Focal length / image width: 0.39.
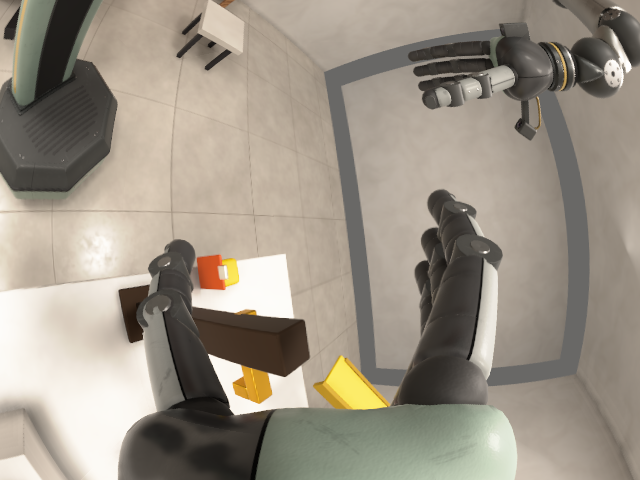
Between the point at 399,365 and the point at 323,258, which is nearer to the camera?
the point at 323,258

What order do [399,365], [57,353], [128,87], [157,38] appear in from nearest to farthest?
[57,353]
[128,87]
[157,38]
[399,365]

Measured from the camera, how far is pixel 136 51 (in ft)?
2.696

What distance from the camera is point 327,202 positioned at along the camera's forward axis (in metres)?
2.558

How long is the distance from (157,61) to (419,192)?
3048 millimetres

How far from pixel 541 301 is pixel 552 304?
0.187 meters

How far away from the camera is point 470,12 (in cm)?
161.1

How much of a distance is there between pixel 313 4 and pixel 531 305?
13.846 feet

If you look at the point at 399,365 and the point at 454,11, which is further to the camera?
the point at 399,365

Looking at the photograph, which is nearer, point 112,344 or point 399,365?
point 112,344

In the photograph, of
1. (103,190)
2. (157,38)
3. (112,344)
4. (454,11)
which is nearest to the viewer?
(112,344)

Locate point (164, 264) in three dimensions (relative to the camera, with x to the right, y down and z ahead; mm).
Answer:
(-76, 12, 106)

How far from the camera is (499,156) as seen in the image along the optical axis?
2476mm

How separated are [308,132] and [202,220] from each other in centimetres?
157.6

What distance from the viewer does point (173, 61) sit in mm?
1045

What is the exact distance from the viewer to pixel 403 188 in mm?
3136

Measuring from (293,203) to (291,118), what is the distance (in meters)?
0.827

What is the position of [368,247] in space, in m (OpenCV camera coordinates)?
(0.665, 0.103, 3.415)

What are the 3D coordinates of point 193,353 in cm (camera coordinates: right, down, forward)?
(-4.0, 3.6, 6.8)

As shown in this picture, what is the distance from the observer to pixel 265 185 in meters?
1.737

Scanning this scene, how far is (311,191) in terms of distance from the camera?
229.8cm

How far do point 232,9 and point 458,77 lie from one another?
7.702 ft

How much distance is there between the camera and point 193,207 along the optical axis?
120.1 cm
